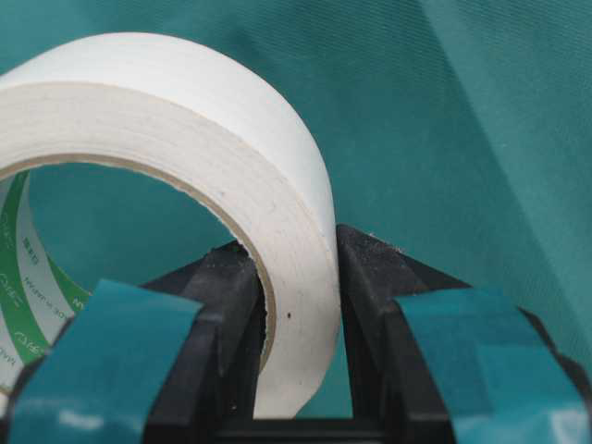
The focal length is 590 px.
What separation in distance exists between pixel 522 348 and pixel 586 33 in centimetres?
16.3

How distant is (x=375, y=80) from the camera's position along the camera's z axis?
0.731ft

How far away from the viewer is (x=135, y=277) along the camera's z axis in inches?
9.79

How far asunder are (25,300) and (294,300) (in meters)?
0.09

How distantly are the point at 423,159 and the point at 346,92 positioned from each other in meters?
0.04

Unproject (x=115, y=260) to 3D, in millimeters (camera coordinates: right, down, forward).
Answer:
(-72, 18, 250)

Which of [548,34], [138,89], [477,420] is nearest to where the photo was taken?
[477,420]

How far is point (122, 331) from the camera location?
8.1 cm

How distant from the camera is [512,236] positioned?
8.29 inches

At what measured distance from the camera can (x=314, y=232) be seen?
11.8 cm

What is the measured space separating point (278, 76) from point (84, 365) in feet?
0.58

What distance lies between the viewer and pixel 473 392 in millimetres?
71

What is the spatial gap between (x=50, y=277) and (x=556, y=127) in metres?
0.17

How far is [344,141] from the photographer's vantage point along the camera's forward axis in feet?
0.75

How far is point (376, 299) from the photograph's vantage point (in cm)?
9.9

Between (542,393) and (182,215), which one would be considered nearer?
(542,393)

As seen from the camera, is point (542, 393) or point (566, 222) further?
point (566, 222)

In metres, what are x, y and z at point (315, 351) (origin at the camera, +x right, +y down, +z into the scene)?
(0.007, 0.031, 0.135)

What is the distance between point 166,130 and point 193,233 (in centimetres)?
13.6

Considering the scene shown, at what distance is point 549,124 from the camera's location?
205 millimetres

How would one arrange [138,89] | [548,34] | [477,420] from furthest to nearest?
[548,34] → [138,89] → [477,420]

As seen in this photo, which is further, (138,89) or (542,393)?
(138,89)

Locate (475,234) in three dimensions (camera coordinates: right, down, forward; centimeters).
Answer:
(6.9, 0.6, 21.3)
